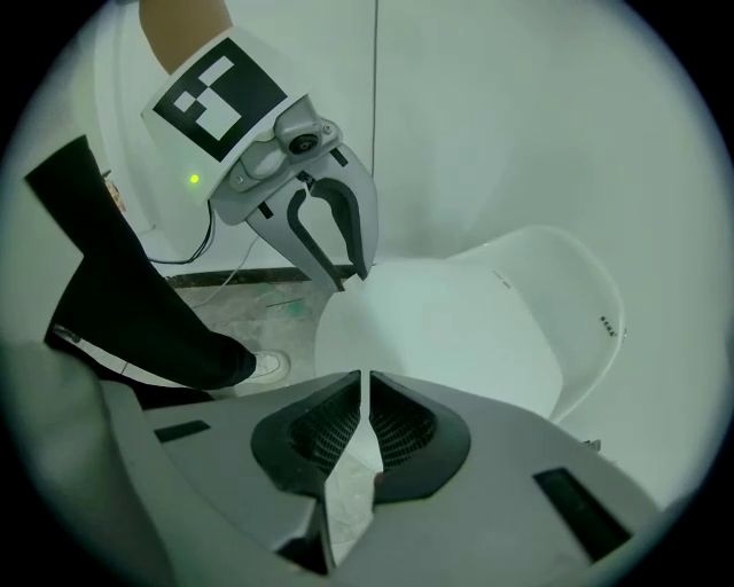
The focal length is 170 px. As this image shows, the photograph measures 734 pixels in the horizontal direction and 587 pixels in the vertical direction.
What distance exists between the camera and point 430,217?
2.231 ft

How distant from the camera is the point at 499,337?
248 mm

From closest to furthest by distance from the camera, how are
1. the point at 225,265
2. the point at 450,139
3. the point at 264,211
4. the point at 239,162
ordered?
1. the point at 239,162
2. the point at 264,211
3. the point at 450,139
4. the point at 225,265

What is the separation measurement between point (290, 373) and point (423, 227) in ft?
2.511

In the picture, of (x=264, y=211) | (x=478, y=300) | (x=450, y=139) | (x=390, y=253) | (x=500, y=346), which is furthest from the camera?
(x=390, y=253)

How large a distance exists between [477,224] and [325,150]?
91.9cm

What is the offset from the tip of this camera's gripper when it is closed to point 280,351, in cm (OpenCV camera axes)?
(-29.6, 16.3, 43.9)

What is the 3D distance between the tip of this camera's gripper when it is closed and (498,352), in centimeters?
25.4

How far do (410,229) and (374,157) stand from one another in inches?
13.23

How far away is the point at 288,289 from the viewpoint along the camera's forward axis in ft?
2.320

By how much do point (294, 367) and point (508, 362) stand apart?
0.580 meters

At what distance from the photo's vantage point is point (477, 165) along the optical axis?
1.710 ft

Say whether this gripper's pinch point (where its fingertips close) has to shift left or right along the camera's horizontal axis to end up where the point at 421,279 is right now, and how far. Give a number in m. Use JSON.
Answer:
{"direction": "right", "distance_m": 0.104}

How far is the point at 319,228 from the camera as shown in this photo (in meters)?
0.602

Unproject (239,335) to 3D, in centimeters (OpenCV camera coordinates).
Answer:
(-47.1, 17.0, 54.0)

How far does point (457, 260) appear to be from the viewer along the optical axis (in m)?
0.373

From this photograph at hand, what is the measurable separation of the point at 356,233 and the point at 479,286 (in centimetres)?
29.9

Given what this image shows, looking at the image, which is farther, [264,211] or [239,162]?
[264,211]

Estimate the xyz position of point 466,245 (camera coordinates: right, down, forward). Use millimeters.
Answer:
(543, -239, 872)

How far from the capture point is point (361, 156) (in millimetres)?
440

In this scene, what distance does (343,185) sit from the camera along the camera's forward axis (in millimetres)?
114

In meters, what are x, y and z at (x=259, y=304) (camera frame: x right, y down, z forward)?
(-0.433, 0.062, 0.629)

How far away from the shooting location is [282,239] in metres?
0.114

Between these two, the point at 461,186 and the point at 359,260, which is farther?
the point at 461,186

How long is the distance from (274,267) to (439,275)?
616 mm

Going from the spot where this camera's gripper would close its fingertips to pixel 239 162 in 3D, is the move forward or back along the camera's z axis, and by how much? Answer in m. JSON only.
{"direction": "back", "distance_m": 0.034}

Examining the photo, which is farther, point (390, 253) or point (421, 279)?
point (390, 253)
